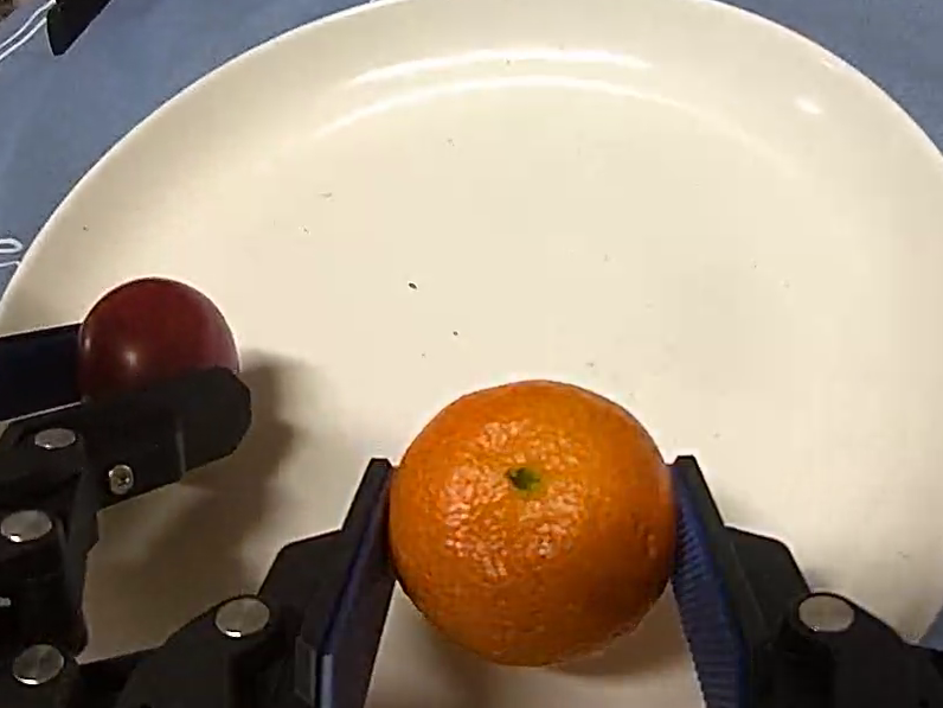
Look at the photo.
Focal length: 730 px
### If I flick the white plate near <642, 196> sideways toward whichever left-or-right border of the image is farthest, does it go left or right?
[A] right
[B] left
[B] left

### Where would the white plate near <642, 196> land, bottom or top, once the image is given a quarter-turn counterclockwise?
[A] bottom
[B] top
[B] top

